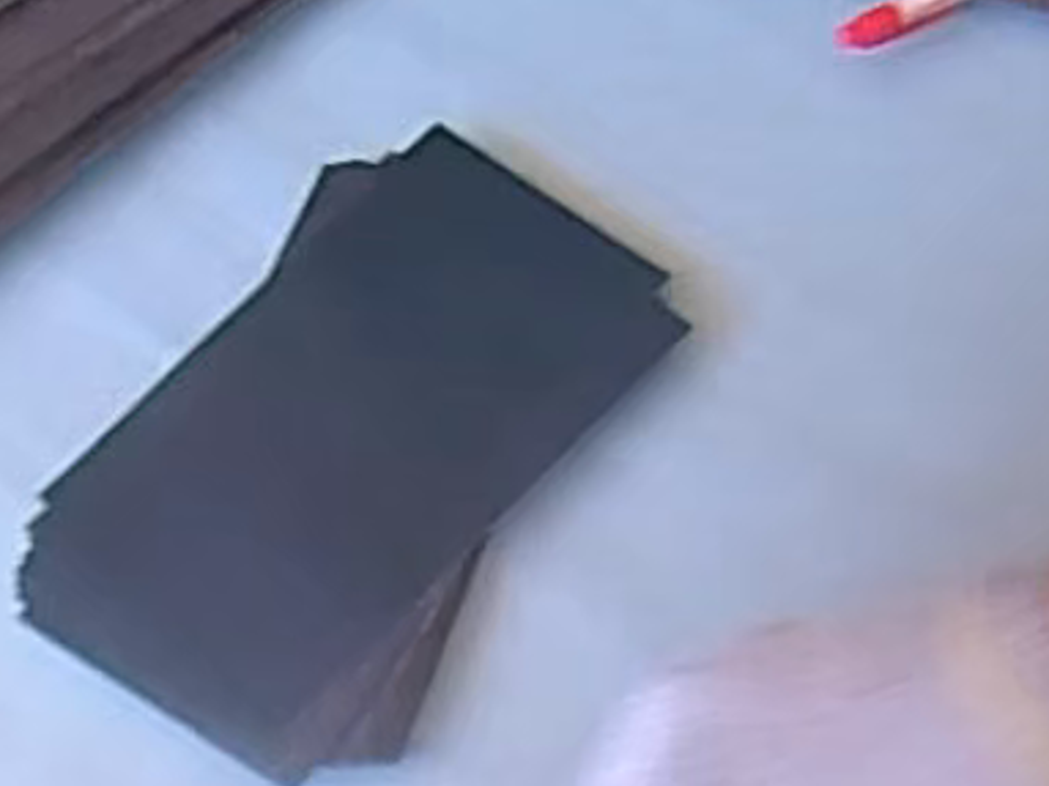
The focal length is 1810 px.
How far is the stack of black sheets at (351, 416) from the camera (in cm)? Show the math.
Edges: (528, 179), (161, 714)
Real span ≈ 18.8 cm
Apparent span = √((528 − 161)² + (714 − 179)²) = 649 px
Distance from the camera = focal length × real span ÷ apparent span = 1810 × 18.8 ÷ 649 = 52.4 cm
